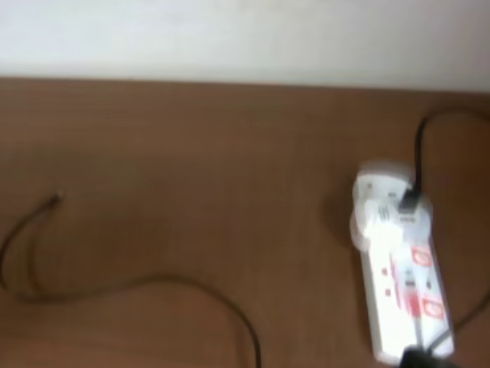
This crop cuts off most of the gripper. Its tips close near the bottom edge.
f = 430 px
- Current distance from fingertips to the white adapter? Reply in plain English.
- The white adapter sits 36.1 cm from the gripper's fingertips.
